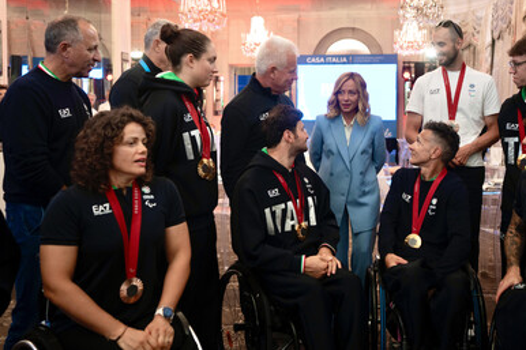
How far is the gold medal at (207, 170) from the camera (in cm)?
248.6
